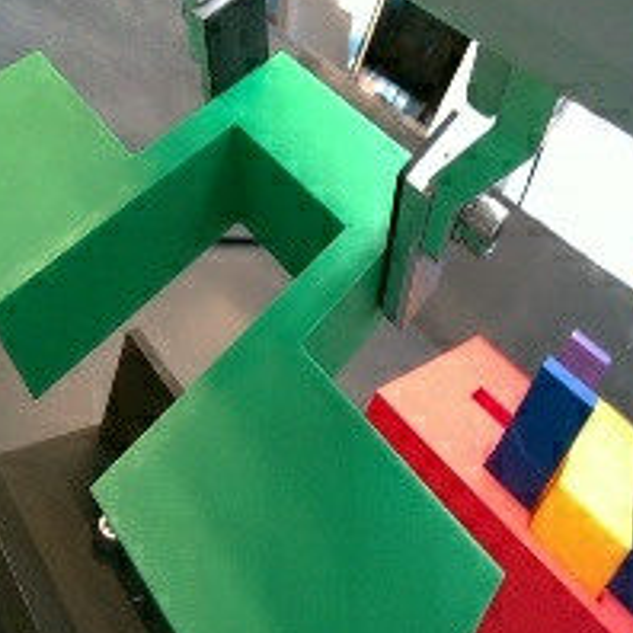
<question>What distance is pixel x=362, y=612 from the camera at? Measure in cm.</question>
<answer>8.0 centimeters</answer>
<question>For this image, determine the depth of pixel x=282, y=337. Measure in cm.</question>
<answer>10.2 centimeters</answer>
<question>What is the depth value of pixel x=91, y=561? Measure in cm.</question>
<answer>18.4 centimeters</answer>
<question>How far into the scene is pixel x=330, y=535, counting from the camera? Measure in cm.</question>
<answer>8.5 centimeters</answer>
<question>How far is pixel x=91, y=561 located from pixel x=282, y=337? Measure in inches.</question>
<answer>5.2 inches</answer>
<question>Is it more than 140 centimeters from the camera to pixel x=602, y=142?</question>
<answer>no</answer>
